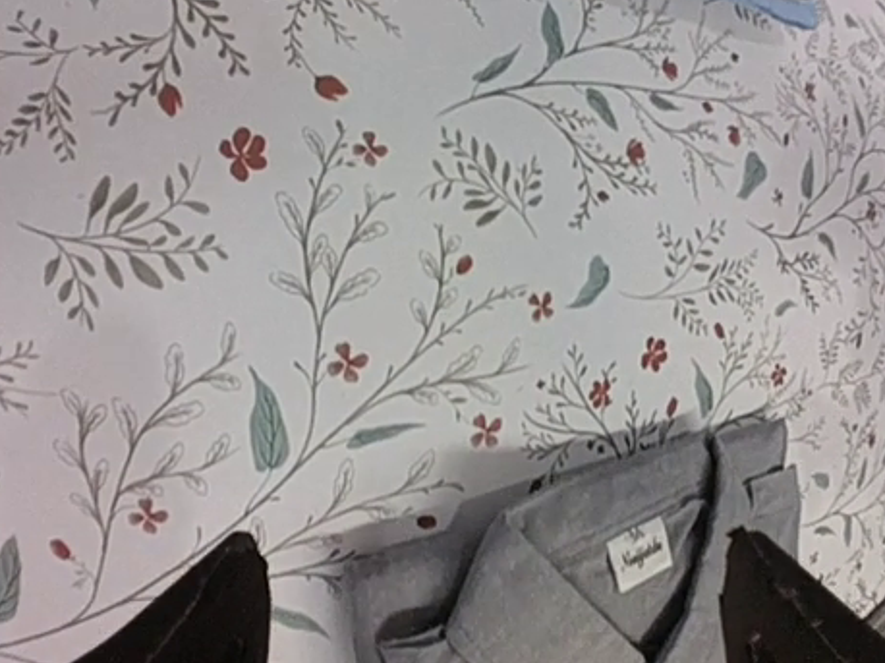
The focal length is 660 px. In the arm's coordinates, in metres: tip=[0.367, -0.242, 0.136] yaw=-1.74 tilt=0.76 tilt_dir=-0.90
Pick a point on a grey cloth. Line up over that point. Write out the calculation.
Grey cloth: at (511, 621)
Going straight down, the gripper lands at: (282, 423)
Error right in the picture ≈ 0.066 m
Error up in the picture ≈ -0.072 m
Picture right, in the arm's axes = (cos(yaw), sin(yaw)) = (cos(-1.74), sin(-1.74)) = (-0.168, -0.986)
Picture up, in the arm's axes = (-sin(yaw), cos(yaw)) = (0.986, -0.168)
Move = error right × picture right + error up × picture up = 0.066 × (-0.168, -0.986) + (-0.072) × (0.986, -0.168) = (-0.082, -0.053) m
Goal = tip + move = (0.367, -0.242) + (-0.082, -0.053) = (0.285, -0.295) m
Length of the move = √((-0.082)² + (-0.053)²) = 0.098 m
Lined up before the move (within 0.02 m)? 0.098 ≥ 0.02, so no
